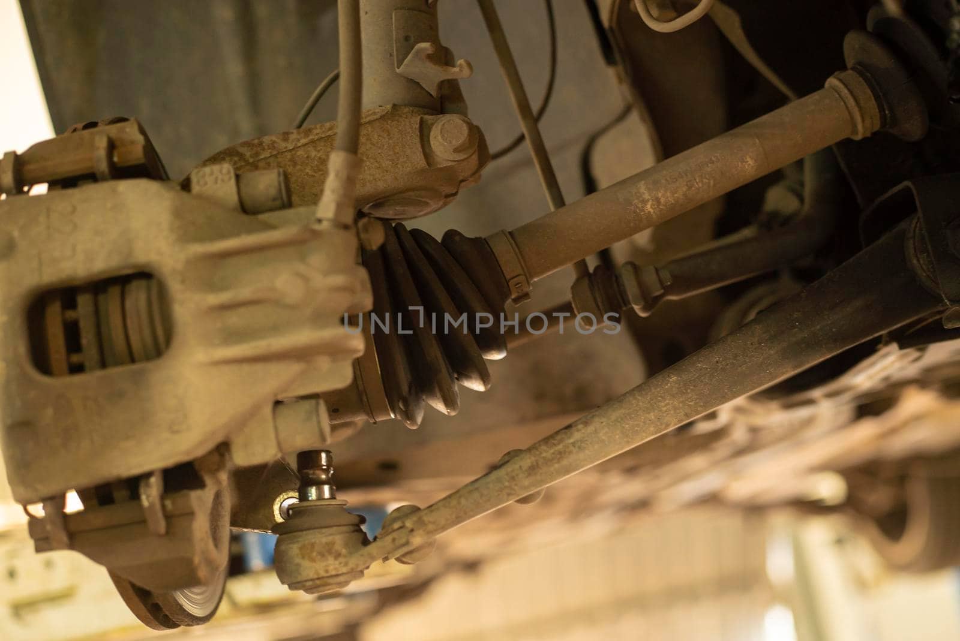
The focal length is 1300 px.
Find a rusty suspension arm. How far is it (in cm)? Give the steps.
Pixel: (700, 383)
Edges: (364, 556), (911, 273)
Span in the image = √((911 − 364)² + (556 − 273)²) = 616 px
Actual span ≈ 39.3 cm
Distance from the camera = focal length × actual span ÷ span in the image = 1300 × 39.3 ÷ 616 = 82.9 cm
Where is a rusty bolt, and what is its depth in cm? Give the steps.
Pixel: (416, 551)
Edges: (393, 509), (420, 561)
Span in the image = √((420 − 393)² + (561 − 509)²) = 59 px
Actual span ≈ 3.7 cm
Distance from the camera = focal length × actual span ÷ span in the image = 1300 × 3.7 ÷ 59 = 81.5 cm
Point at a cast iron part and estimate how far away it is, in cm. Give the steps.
Pixel: (316, 530)
Edges: (314, 592), (320, 450)
Span in the image = √((320 − 314)² + (592 − 450)²) = 142 px
Actual span ≈ 8.8 cm
Distance from the camera = focal length × actual span ÷ span in the image = 1300 × 8.8 ÷ 142 = 80.6 cm
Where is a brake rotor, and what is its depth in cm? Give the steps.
Pixel: (173, 602)
Edges: (125, 602), (222, 599)
Span in the image = √((222 − 125)² + (602 − 599)²) = 97 px
Actual span ≈ 5.7 cm
Distance from the camera = focal length × actual span ÷ span in the image = 1300 × 5.7 ÷ 97 = 76.4 cm
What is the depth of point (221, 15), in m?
1.13
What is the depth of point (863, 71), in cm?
87.5
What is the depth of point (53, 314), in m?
0.69
